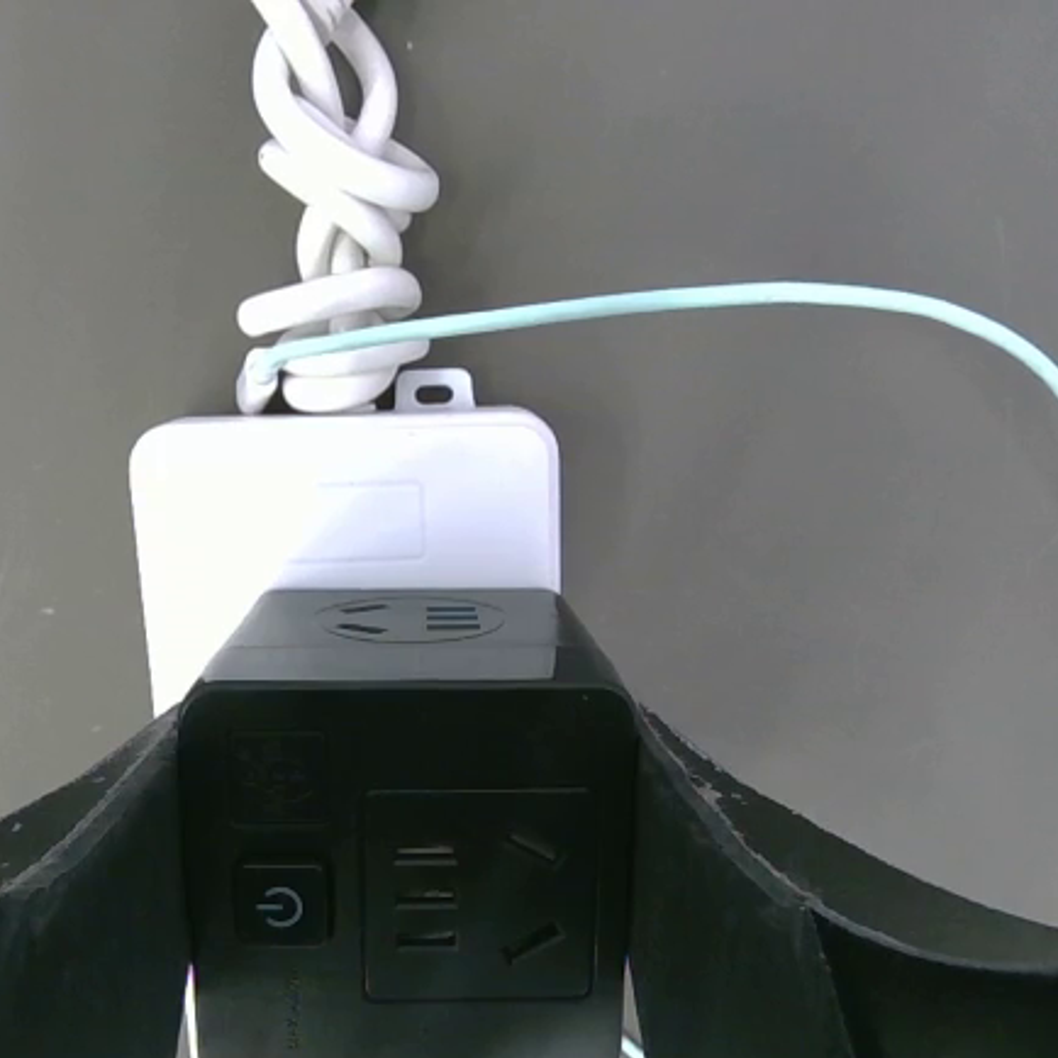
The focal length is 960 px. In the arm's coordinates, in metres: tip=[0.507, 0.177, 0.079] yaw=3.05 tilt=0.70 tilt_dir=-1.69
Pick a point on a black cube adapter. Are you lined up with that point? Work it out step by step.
Black cube adapter: pixel (408, 766)
Spot straight below the gripper: (414, 722)
Gap right in the image ≈ 0.000 m
Gap up in the image ≈ 0.003 m
Image right, in the arm's axes = (cos(yaw), sin(yaw)) = (cos(3.05), sin(3.05)) = (-0.996, 0.091)
Image up, in the arm's axes = (-sin(yaw), cos(yaw)) = (-0.091, -0.996)
Move = gap right · image right + gap up · image up = 0.000 · (-0.996, 0.091) + 0.003 · (-0.091, -0.996) = (0.000, -0.003) m
New position = tip + move = (0.507, 0.177) + (0.000, -0.003) = (0.507, 0.174) m
Distance to move = √(0.000² + (-0.003)²) = 0.003 m
Lined up (within 0.02 m)? 0.003 < 0.02, so yes
